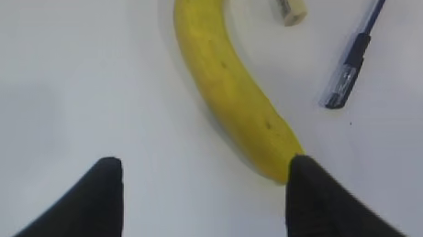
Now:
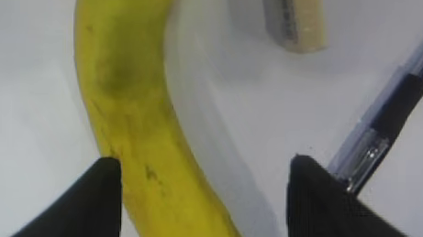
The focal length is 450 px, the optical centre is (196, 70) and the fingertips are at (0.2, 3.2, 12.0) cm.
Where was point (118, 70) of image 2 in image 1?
[202, 18]
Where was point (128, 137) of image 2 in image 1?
[210, 50]
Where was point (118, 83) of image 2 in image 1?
[203, 25]
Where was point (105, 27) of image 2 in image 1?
out of view
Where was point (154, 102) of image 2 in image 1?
[221, 34]
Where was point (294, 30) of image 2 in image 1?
[288, 6]
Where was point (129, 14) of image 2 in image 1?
out of view
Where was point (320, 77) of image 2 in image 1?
[308, 39]
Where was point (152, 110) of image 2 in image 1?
[221, 36]
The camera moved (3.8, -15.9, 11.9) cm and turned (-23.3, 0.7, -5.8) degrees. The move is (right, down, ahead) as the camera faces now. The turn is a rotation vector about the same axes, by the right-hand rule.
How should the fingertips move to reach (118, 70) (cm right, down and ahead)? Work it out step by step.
In image 1: (202, 18)
Lens distortion: small
Corrected for the turn = (202, 18) rotated by (23.3, -0.7, 5.8) degrees = (213, -188)
Disparity in y = -188 − 70 = -258 px
Pixels from centre = -188 − 70 = -258 px
Depth = (focal length × move down − pixels from centre × move ahead) ÷ disparity = (450 × (-15.9) − (-258) × 11.9) ÷ (-258) = (-7155 − (-3070.2)) ÷ (-258) = -4084.8 ÷ (-258) = 15.8 cm
Right of the camera = (x − centre x) × depth ÷ focal length = (118 − 196) × 15.8 ÷ 450 = -2.7 cm
Down from the camera = (y − centre y) × depth ÷ focal length = (70 − 70) × 15.8 ÷ 450 = 0.0 cm
From the fingertips = (right, down, depth) − fingertips = (-2.7, 0.0, 15.8) − (0.2, 3.2, 12.0) = (-2.9, -3.2, 3.8) cm
Between the fingers? no
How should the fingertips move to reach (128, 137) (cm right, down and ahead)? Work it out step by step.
In image 1: (210, 50)
Lens distortion: small
Corrected for the turn = (210, 50) rotated by (23.3, -0.7, 5.8) degrees = (218, -146)
Disparity in y = -146 − 137 = -283 px
Pixels from centre = -146 − 70 = -216 px
Depth = (focal length × move down − pixels from centre × move ahead) ÷ disparity = (450 × (-15.9) − (-216) × 11.9) ÷ (-283) = (-7155 − (-2570.4)) ÷ (-283) = -4584.6 ÷ (-283) = 16.2 cm
Right of the camera = (x − centre x) × depth ÷ focal length = (128 − 196) × 16.2 ÷ 450 = -2.4 cm
Down from the camera = (y − centre y) × depth ÷ focal length = (137 − 70) × 16.2 ÷ 450 = 2.4 cm
From the fingertips = (right, down, depth) − fingertips = (-2.4, 2.4, 16.2) − (0.2, 3.2, 12.0) = (-2.6, -0.8, 4.2) cm
Between the fingers? no
